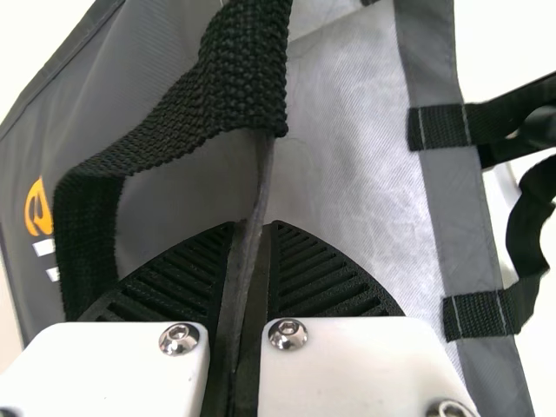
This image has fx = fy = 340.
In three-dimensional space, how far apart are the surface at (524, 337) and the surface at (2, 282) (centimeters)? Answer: 49 centimeters
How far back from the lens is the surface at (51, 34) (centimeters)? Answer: 45 centimeters
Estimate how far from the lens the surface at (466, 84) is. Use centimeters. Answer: 23 centimeters
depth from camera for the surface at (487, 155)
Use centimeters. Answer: 21 centimeters
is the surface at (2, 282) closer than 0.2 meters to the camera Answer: No
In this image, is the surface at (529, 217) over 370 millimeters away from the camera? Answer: No
